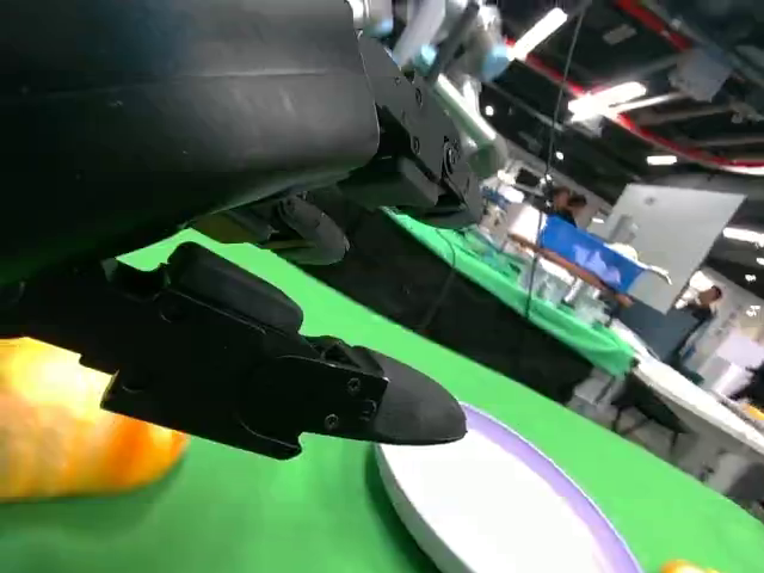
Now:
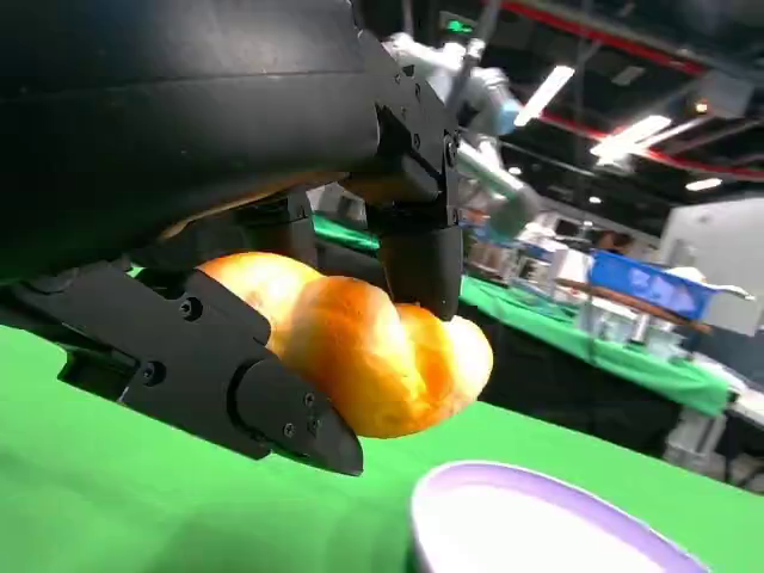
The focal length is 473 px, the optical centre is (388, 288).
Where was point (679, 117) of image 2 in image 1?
[656, 89]
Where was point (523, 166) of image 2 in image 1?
[498, 108]
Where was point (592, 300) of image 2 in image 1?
[538, 259]
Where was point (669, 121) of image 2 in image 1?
[645, 90]
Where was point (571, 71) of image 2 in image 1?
[565, 15]
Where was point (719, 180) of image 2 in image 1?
[676, 159]
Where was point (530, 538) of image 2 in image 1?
[457, 455]
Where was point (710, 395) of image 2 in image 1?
[617, 358]
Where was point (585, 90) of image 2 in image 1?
[576, 41]
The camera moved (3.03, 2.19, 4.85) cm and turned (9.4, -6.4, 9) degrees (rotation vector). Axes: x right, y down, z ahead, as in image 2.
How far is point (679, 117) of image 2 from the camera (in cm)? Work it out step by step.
Same point in image 1: (656, 89)
Lens distortion: small
With the camera's turn undone = (656, 89) rotated by (-9.4, 6.4, -9) degrees = (681, 122)
Disparity in y = 122 − 117 = 5 px, too small to triangulate
Depth ≈ 520.3 cm
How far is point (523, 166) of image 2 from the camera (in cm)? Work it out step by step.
Same point in image 1: (498, 108)
Lens distortion: small
With the camera's turn undone = (498, 108) rotated by (-9.4, 6.4, -9) degrees = (525, 170)
Disparity in y = 170 − 166 = 4 px, too small to triangulate
Depth ≈ 637.3 cm
